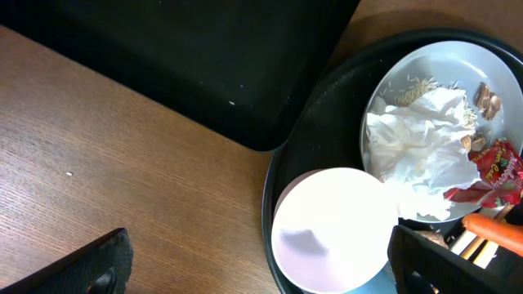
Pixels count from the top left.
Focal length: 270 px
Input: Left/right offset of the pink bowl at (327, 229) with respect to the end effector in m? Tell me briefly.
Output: Looks like 0.066 m to the right.
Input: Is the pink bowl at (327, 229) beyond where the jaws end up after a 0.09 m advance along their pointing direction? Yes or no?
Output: yes
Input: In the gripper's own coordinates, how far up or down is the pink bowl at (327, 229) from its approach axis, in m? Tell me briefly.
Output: Go 0.120 m down.
